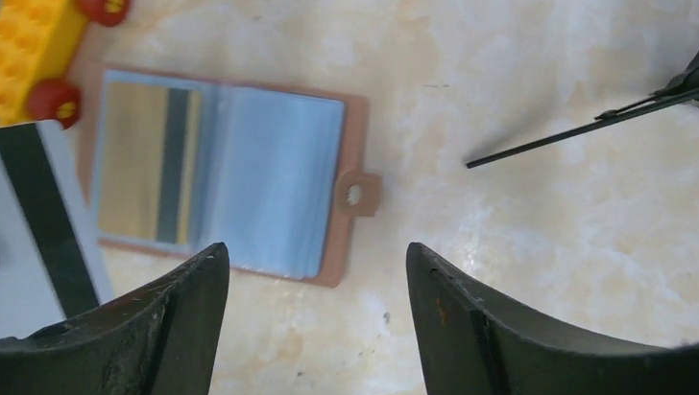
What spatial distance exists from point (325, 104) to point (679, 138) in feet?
0.595

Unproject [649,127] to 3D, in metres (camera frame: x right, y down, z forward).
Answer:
(0.153, -0.036, 0.218)

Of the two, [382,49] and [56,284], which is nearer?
[56,284]

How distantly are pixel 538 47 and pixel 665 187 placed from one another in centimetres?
9.8

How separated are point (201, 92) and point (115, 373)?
0.180 m

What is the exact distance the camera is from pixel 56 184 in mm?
140

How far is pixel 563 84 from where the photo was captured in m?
0.219

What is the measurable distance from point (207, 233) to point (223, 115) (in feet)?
0.211

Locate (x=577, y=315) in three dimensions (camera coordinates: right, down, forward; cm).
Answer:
(12.1, 6.3, 22.6)

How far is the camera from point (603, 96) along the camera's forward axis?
0.218 m

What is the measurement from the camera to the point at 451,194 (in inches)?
8.88

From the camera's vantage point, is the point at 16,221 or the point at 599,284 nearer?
the point at 16,221

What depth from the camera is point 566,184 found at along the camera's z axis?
222 mm

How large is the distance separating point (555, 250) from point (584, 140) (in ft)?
0.195

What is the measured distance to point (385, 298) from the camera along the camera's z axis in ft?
0.758

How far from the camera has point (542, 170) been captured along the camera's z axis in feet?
0.729

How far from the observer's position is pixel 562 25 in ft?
0.712

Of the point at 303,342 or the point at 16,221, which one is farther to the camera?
the point at 303,342

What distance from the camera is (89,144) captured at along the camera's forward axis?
0.225 m

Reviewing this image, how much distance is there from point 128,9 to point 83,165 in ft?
0.302

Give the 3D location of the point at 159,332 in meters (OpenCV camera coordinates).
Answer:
(-0.039, 0.028, 0.083)
